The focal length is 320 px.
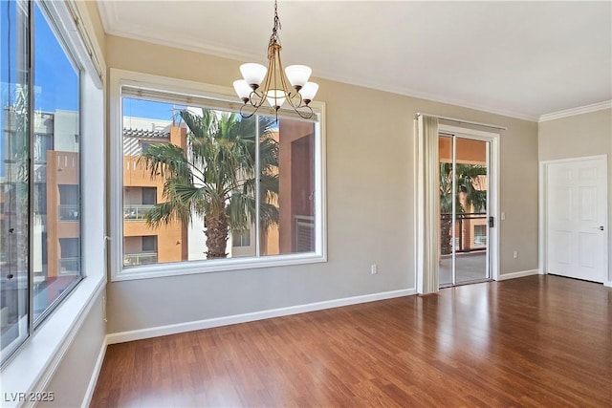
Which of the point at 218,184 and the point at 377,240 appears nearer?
the point at 218,184

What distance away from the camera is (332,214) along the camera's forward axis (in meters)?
4.00

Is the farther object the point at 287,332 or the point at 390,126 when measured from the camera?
the point at 390,126

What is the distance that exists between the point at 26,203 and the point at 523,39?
408 cm

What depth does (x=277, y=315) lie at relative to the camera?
3664mm

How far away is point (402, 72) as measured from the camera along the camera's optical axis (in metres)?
3.89

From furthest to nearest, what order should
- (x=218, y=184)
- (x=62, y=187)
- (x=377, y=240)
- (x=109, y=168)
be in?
(x=377, y=240) > (x=218, y=184) > (x=109, y=168) > (x=62, y=187)

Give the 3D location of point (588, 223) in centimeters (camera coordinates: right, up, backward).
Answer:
(469, -32, -531)

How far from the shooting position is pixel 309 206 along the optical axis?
4.02 meters

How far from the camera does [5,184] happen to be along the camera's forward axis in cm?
128

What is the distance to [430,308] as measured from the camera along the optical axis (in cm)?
395

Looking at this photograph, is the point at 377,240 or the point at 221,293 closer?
the point at 221,293

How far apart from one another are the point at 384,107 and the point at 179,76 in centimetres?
261

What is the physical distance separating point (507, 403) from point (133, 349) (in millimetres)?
2937

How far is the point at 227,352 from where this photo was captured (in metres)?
2.80

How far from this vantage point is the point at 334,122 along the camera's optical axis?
3996 millimetres

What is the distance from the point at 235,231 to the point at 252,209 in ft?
1.03

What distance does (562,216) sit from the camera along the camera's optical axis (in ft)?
18.6

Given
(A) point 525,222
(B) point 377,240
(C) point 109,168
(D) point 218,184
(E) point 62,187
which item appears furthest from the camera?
(A) point 525,222

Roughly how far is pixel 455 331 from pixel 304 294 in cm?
166

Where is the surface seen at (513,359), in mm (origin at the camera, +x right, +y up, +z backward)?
(1708, -1280, -2629)

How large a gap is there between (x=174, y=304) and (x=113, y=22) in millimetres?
2655

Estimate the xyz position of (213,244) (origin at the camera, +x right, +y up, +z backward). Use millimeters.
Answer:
(-1016, -442, -3525)
